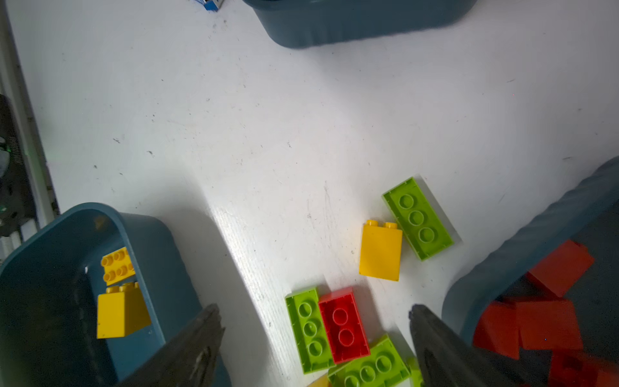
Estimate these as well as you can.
Question: Splitting the image down the middle and listing items per half, on which half's list, right or left, does the yellow brick at <117, 263> not appear?
Answer: Right

Question: If the lime green lego at <428, 238> and the yellow brick at <117, 263> traded places in a tray, with the lime green lego at <428, 238> moving to where the yellow brick at <117, 263> is, which way in the image would the lime green lego at <428, 238> move, right or left?
Answer: Left

Question: From the camera's point of view, which way should the gripper move to get away from the green brick at <379, 370>, left or right?
Answer: Left

Question: If this image were spun half a turn, would the gripper appear right of the lime green lego at <428, 238>?
Answer: Yes

